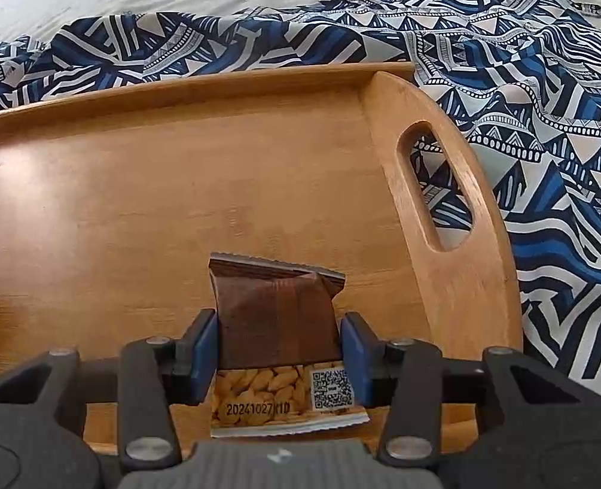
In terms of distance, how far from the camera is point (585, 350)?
0.159 metres

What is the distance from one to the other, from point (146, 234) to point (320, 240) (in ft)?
0.289

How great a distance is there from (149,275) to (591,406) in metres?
0.187

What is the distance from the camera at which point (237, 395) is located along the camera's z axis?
0.136m

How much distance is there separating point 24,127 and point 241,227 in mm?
211

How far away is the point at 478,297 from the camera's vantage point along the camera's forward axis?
16.5cm

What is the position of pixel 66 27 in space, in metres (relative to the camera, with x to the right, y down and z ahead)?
(-0.230, -0.212, 0.359)

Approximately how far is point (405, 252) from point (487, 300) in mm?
53

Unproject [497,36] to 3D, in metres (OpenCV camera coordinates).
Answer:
(0.198, -0.202, 0.377)

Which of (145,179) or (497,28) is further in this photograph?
(497,28)

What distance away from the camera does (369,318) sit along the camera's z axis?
0.184 meters

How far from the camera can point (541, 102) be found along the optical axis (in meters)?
0.281

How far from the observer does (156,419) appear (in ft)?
0.214

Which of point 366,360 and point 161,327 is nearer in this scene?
point 366,360

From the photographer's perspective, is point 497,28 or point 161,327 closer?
point 161,327

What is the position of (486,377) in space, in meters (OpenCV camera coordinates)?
(0.037, 0.027, 0.081)

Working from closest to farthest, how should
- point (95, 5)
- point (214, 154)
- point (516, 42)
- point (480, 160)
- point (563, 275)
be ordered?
point (563, 275) < point (480, 160) < point (214, 154) < point (516, 42) < point (95, 5)

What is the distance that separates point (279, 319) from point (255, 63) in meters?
0.269

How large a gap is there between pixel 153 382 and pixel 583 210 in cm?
24.1

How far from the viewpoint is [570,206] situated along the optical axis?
7.84 inches

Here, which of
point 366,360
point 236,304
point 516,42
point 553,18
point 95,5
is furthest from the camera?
point 95,5

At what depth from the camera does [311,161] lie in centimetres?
25.0

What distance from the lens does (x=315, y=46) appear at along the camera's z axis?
0.337 m
